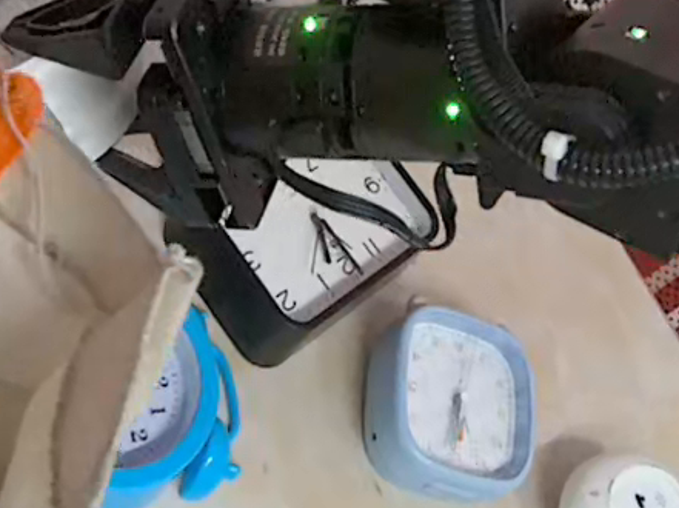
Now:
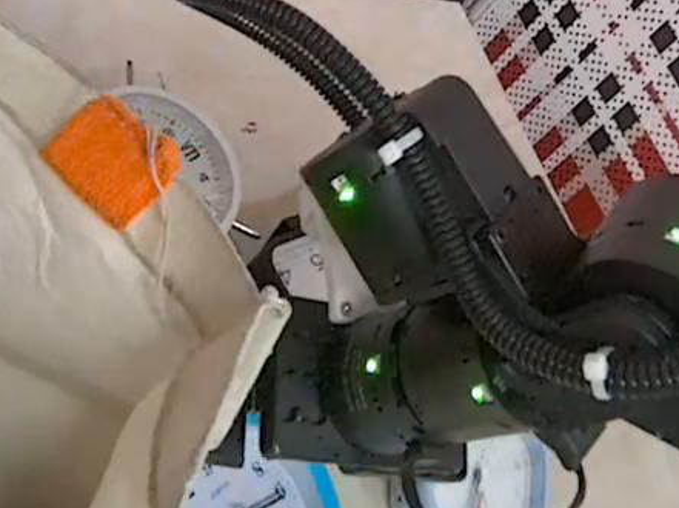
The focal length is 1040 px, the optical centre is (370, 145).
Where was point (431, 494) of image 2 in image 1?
[407, 422]
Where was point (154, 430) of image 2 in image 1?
[52, 429]
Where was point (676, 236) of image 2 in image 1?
moved
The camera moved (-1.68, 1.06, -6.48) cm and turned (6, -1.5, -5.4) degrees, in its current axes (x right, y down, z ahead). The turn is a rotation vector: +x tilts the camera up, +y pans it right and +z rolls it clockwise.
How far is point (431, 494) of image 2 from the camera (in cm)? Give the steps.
Same point in image 1: (407, 422)
Lens distortion: small, but non-square pixels can throw off triangulation
Depth by eye ≈ 59.1 cm
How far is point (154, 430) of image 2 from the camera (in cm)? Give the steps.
Same point in image 1: (52, 429)
Lens distortion: small, but non-square pixels can throw off triangulation
Depth by eye ≈ 33.2 cm
